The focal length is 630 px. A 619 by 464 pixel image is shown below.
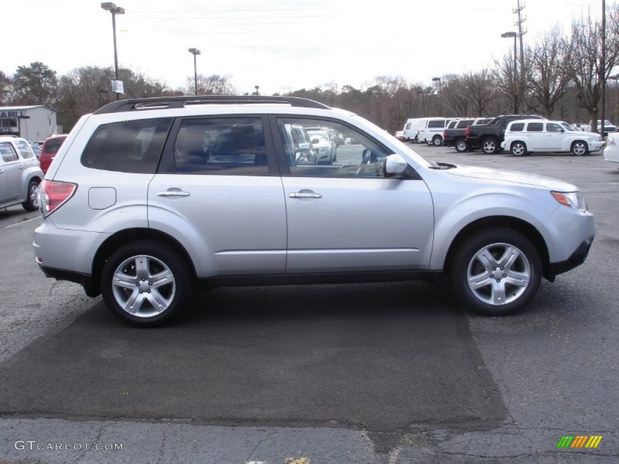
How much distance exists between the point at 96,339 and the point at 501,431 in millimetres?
3270

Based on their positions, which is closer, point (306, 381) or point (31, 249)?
point (306, 381)

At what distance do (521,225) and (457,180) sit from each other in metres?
0.69

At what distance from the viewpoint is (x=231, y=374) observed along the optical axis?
438 cm

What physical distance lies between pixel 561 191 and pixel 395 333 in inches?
74.7

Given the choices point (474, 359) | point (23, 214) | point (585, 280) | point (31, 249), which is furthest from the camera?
point (23, 214)

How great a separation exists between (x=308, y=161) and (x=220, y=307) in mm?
1704

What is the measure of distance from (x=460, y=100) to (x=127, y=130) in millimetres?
62282

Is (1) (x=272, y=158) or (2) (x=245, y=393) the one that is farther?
(1) (x=272, y=158)

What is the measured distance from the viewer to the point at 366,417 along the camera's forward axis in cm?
371

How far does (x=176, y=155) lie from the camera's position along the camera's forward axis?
17.5 feet

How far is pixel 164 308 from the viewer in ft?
17.3

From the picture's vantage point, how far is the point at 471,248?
529 centimetres

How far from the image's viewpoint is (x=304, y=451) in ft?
11.0

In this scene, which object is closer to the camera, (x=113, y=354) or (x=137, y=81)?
(x=113, y=354)

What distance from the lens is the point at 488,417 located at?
12.0ft

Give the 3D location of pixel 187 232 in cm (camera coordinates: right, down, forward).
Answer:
(-100, 1, 515)

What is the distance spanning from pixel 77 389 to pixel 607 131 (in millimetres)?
57076

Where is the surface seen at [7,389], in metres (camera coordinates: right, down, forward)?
(-2.02, 1.05, 4.21)

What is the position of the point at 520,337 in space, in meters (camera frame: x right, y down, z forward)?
(1.65, 0.83, 4.94)

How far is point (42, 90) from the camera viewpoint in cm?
6688

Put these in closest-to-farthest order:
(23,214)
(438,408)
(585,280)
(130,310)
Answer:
1. (438,408)
2. (130,310)
3. (585,280)
4. (23,214)

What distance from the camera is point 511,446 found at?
11.0 feet
